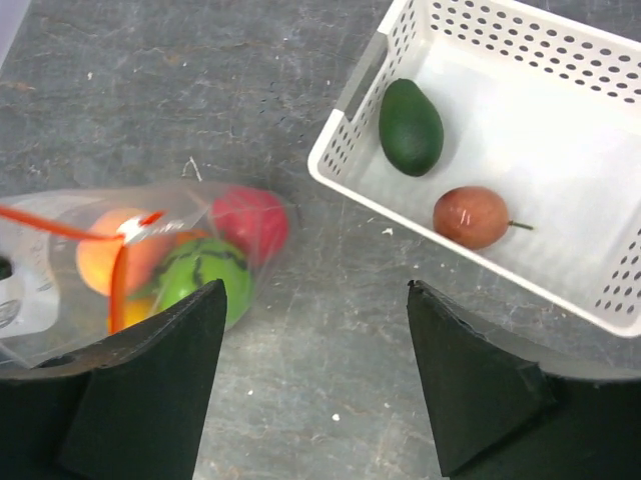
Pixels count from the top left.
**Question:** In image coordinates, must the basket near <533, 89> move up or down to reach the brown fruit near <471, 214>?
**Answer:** down

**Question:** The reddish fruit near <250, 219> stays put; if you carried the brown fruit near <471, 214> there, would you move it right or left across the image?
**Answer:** left

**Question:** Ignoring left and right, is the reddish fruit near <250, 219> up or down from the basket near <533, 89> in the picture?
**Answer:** down

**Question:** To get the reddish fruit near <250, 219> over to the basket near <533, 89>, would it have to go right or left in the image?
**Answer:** right

